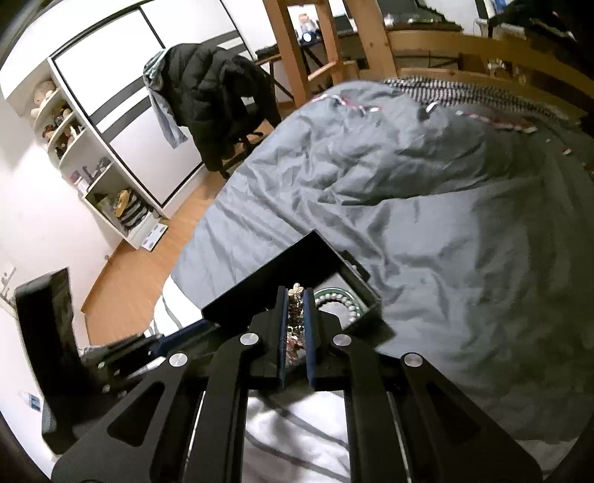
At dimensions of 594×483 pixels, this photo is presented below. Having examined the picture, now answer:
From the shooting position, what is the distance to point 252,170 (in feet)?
1.387

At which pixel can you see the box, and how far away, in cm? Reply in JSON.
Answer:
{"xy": [260, 283], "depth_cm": 27.3}

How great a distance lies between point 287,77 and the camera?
1.663 ft

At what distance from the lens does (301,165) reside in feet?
1.308

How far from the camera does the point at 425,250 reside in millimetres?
245

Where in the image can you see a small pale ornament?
(296, 291)

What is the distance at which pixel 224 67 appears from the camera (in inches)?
31.73

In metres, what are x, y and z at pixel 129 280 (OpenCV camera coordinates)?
(-1.378, 0.330, 1.499)

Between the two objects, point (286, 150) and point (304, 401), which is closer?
point (304, 401)

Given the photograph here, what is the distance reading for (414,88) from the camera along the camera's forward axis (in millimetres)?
532

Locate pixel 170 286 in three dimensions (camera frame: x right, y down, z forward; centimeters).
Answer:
(-24.9, 9.1, 39.7)

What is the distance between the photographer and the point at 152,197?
1643mm

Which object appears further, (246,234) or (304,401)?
(246,234)

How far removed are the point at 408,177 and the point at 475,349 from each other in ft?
0.762

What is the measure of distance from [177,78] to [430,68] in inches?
47.26

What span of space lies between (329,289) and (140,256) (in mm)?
1924

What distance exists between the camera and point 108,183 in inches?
58.51

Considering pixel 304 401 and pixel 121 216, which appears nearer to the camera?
pixel 304 401

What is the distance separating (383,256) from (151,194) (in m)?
1.955
